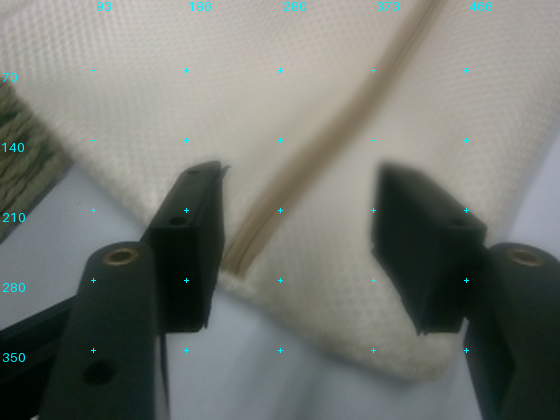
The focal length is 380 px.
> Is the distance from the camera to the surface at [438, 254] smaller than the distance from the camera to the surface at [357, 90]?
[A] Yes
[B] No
[A] Yes
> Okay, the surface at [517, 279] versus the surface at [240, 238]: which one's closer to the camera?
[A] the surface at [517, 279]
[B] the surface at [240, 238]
[A] the surface at [517, 279]
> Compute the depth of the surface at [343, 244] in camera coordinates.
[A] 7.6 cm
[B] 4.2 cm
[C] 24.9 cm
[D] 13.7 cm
[D] 13.7 cm
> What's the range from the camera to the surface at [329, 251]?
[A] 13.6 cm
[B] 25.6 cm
[A] 13.6 cm
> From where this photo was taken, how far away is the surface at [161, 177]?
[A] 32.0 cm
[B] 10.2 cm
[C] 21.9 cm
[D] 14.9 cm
[D] 14.9 cm
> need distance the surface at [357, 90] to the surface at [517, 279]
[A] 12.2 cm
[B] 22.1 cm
[A] 12.2 cm
